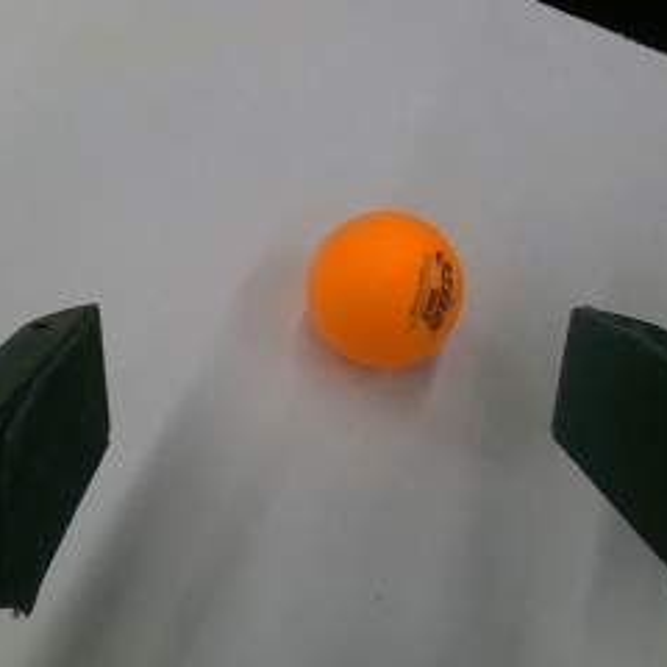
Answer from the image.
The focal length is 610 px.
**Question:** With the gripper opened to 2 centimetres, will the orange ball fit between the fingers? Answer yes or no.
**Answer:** No.

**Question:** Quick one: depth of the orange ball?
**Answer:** It's 14.0 centimetres away.

